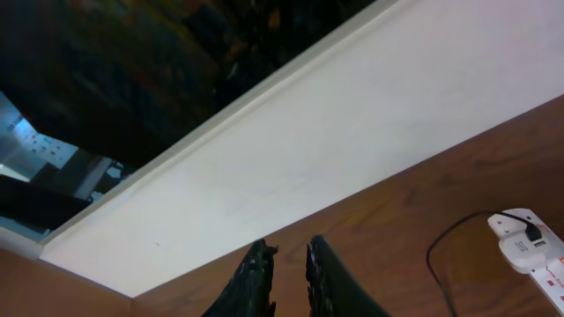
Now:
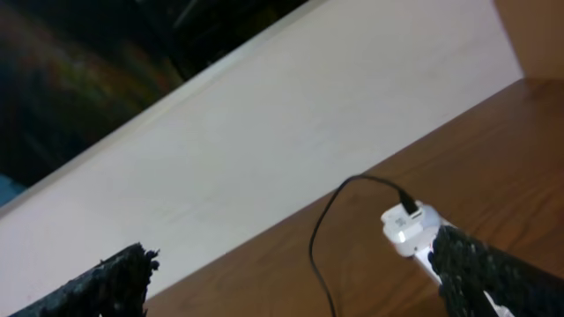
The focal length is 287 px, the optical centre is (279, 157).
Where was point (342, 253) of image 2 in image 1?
[445, 243]
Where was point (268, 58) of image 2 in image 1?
[379, 46]
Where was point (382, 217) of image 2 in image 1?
[492, 224]
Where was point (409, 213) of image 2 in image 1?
[531, 239]
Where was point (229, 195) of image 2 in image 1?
[325, 171]
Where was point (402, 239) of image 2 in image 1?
[523, 265]
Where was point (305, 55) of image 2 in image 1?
[421, 40]
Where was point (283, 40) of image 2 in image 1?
[399, 24]
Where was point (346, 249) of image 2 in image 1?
[449, 240]
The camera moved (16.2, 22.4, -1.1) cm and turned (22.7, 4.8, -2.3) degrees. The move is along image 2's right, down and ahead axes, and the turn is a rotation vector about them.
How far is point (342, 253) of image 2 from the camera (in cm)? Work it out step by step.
Same point in image 1: (445, 243)
Lens distortion: small
Corrected for the turn = (445, 243) rotated by (-22.7, -4.8, 2.3) degrees = (442, 392)
Parallax in y = 392 - 253 = 139 px
Pixels from centre = 392 - 157 = 235 px
Depth = (focal length * move down - pixels from centre * move ahead) / parallax = (287 * 22.4 - 235 * (-1.1)) / 139 = (6428.8 - (-258.5)) / 139 = 6687.3 / 139 = 48.1 cm
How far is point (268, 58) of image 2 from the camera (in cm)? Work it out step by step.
Same point in image 1: (379, 46)
Lens distortion: small
Corrected for the turn = (379, 46) rotated by (-22.7, -4.8, 2.3) degrees = (349, 169)
Parallax in y = 169 - 58 = 111 px
Pixels from centre = 169 - 157 = 12 px
Depth = (focal length * move down - pixels from centre * move ahead) / parallax = (287 * 22.4 - 12 * (-1.1)) / 111 = (6428.8 - (-13.2)) / 111 = 6442 / 111 = 58.0 cm
